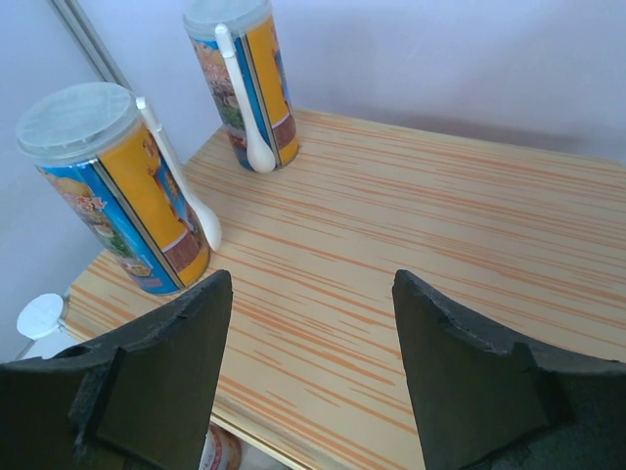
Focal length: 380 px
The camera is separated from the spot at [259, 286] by 11.5 inches.
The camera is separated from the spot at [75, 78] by 27.2 inches.
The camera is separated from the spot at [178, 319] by 3.7 inches.
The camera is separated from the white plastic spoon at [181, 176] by 10.0 inches.
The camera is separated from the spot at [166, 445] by 3.3 inches.
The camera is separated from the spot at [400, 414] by 8.7 inches.
